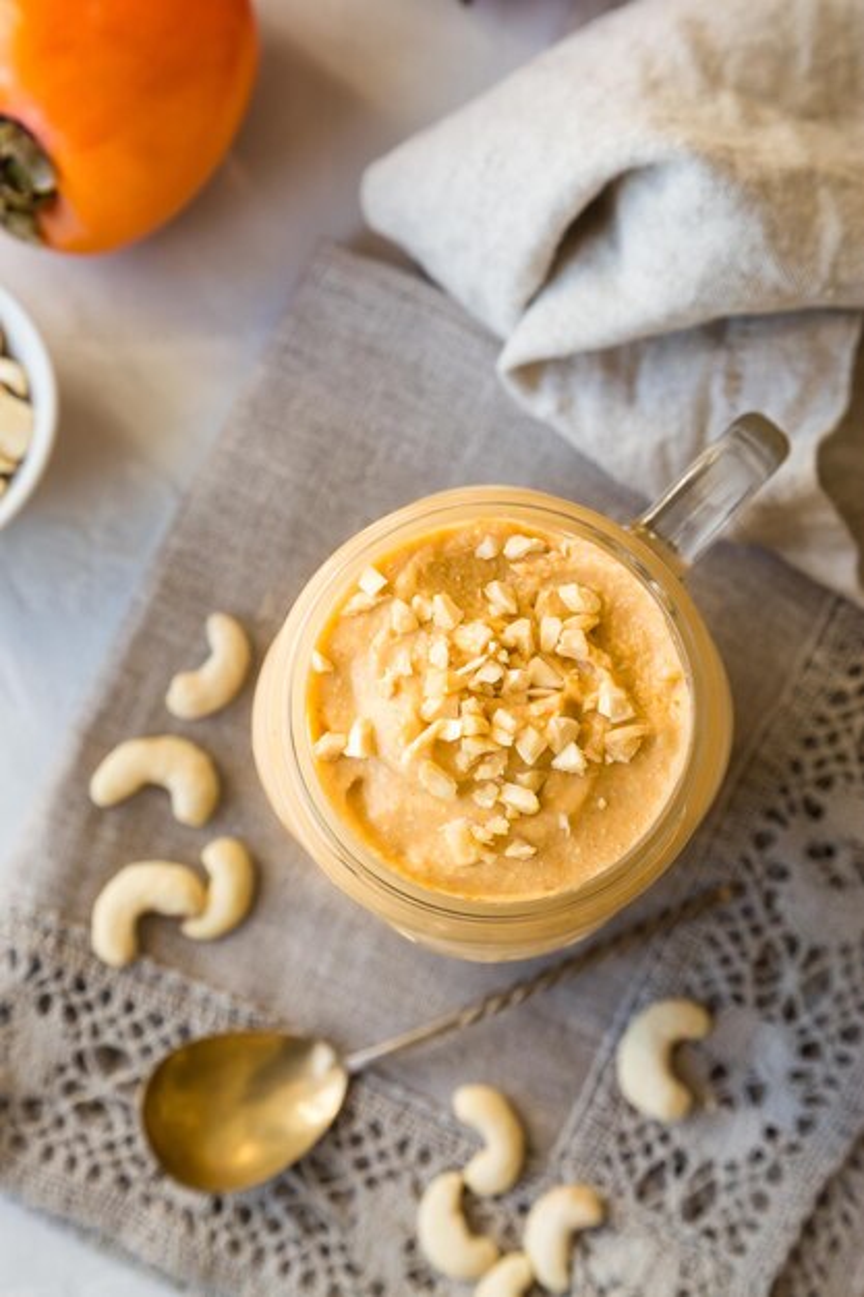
Q: What's the z-distance of the creamy orange smoothie from the camera? Report lengths in m. Leave out the unit.
A: 0.424
Q: Judge whether the spoon handle at 548,974 lies more than 1.2 meters away from the camera. Write 1 for yes and 0 for no.
A: 0
Q: Are the camera and the golden spoon separated by more than 0.7 meters? Write 1 for yes and 0 for no.
A: 0
Q: For the glass mug and pixel 253,293, whose distance to the camera is larger?
A: pixel 253,293
Q: If I'm looking through this camera, how far away is the glass jar rim? Report lengths in m. Leave out the unit.
A: 0.437
Q: What's the distance from my viewpoint to pixel 11,786? Report lengths in m. Leave out the unit.
A: 0.502
